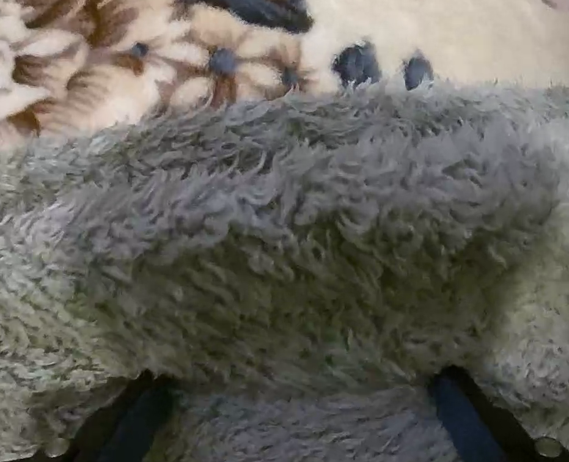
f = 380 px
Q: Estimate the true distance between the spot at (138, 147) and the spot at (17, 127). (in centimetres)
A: 6.7 cm
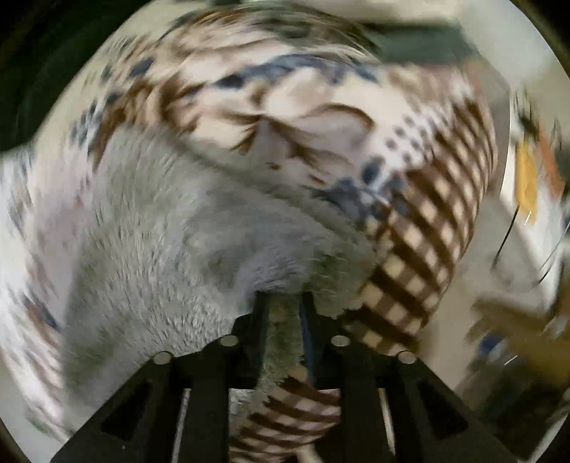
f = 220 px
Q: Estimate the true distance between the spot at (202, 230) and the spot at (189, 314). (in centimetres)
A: 6.2 cm
